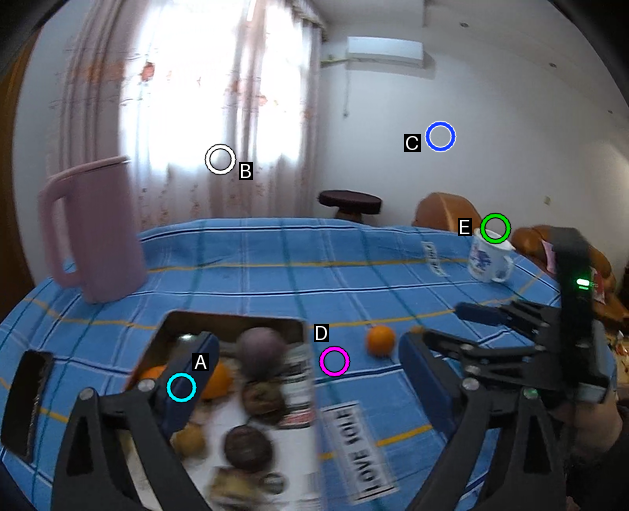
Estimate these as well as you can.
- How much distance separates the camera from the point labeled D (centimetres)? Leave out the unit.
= 23.9
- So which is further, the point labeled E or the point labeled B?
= point labeled E
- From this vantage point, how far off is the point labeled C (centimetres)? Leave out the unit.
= 191.1
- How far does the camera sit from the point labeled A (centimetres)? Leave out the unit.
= 7.2
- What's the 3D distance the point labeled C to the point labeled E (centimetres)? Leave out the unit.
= 116.2
